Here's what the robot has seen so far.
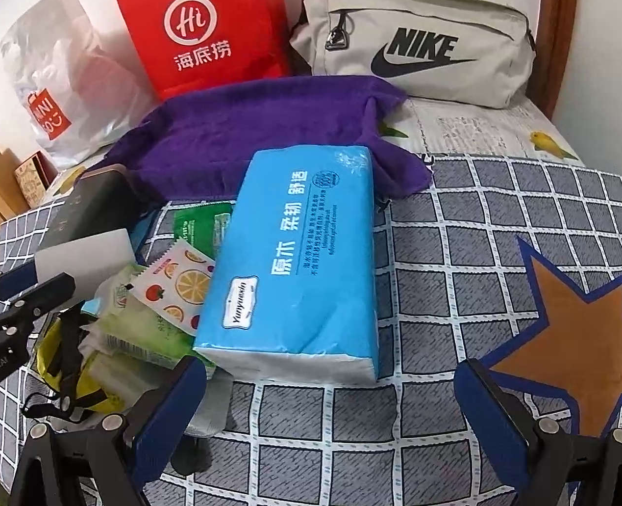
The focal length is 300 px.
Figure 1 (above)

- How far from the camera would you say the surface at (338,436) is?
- The surface at (338,436) appears at a camera distance of 145 mm.
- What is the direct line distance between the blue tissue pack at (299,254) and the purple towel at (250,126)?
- distance from the blue tissue pack at (299,254) to the purple towel at (250,126) is roughly 264 mm
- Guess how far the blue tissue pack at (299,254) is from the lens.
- Relative to the camera, the blue tissue pack at (299,254) sits at a depth of 153 mm.
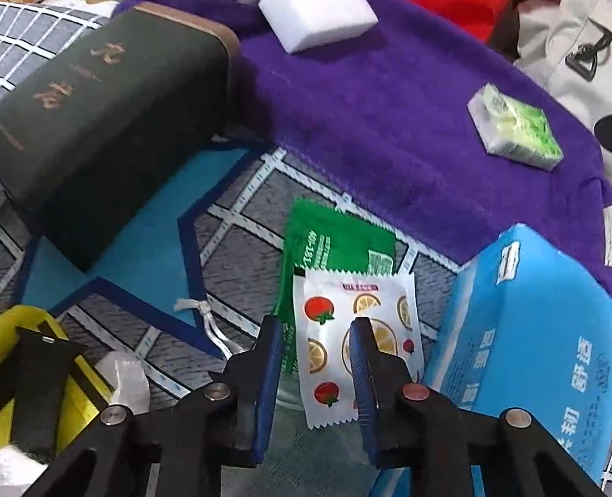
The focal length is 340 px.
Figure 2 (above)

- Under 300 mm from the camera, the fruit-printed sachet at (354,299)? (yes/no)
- yes
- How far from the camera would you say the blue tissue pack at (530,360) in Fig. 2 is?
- The distance between the lens and the blue tissue pack at (530,360) in Fig. 2 is 93 mm.
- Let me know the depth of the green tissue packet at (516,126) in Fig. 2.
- The depth of the green tissue packet at (516,126) in Fig. 2 is 201 mm.
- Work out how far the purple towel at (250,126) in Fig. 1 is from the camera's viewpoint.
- Relative to the camera, the purple towel at (250,126) in Fig. 1 sits at a depth of 351 mm.
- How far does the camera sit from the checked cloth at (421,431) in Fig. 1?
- From where the picture was taken, the checked cloth at (421,431) in Fig. 1 is about 133 mm away.
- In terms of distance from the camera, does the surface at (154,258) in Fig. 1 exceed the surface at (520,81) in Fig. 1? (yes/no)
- no
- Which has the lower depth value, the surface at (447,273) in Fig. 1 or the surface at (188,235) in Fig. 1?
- Between the surface at (188,235) in Fig. 1 and the surface at (447,273) in Fig. 1, the nearer to the camera turns out to be the surface at (447,273) in Fig. 1.
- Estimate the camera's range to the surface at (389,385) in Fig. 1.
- In camera coordinates, the surface at (389,385) in Fig. 1 has a depth of 156 mm.
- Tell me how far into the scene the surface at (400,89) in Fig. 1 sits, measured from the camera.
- The distance from the camera to the surface at (400,89) in Fig. 1 comes out to 351 mm.
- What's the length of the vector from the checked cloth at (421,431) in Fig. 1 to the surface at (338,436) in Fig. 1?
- The 3D distance between the checked cloth at (421,431) in Fig. 1 and the surface at (338,436) in Fig. 1 comes to 46 mm.
